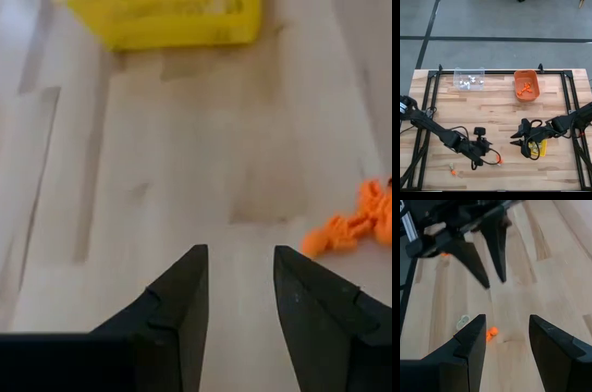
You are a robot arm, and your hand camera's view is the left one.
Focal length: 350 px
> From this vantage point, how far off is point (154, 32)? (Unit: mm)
266 mm.
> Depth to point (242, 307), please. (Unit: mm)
180 mm.
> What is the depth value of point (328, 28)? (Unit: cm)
25.0 cm.
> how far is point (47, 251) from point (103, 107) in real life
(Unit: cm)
11.4 cm.
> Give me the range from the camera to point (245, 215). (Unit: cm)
20.2 cm.
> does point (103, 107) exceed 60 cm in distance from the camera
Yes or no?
No.
